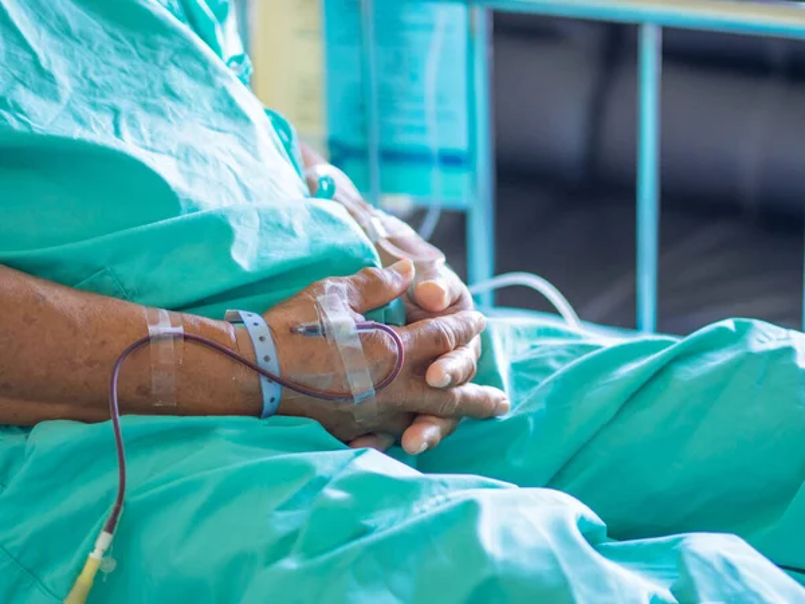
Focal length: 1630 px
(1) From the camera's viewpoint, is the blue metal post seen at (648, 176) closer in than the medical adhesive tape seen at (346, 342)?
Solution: No.
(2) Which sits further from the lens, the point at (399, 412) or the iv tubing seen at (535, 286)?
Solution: iv tubing seen at (535, 286)
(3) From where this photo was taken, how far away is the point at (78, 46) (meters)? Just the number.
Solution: 1.156
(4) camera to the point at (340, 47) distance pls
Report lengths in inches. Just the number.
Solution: 69.2
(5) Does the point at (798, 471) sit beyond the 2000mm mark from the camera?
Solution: No.
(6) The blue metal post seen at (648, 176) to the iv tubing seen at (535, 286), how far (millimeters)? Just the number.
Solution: 149
